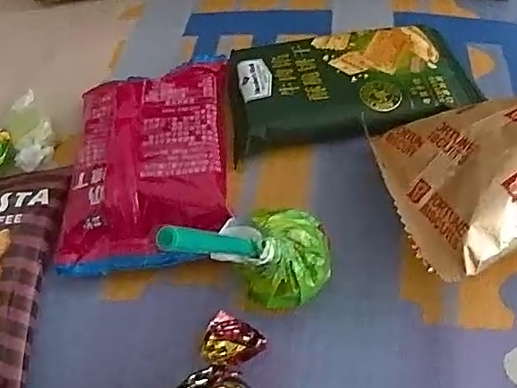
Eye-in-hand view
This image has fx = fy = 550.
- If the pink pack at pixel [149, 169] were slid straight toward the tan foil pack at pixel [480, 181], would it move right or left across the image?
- Right
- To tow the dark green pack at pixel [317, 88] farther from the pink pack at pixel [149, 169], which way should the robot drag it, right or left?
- Right
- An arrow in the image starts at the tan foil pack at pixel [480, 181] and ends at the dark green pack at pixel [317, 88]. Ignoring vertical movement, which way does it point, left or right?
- Left
